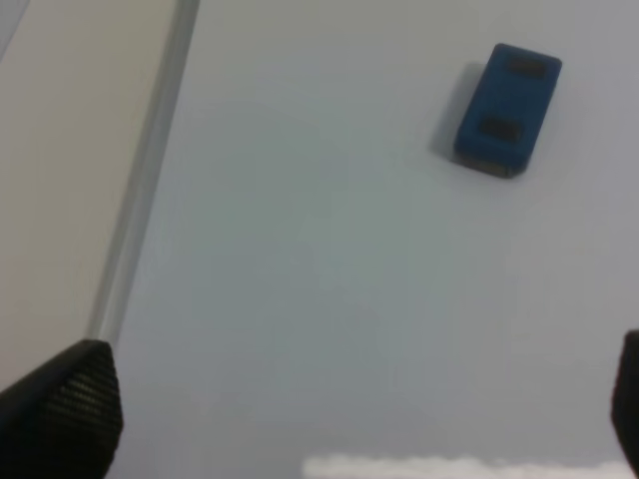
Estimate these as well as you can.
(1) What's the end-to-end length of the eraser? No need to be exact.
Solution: The object referred to as the eraser is roughly 10 cm long.
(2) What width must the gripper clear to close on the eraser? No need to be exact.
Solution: The eraser measures 5 cm across.
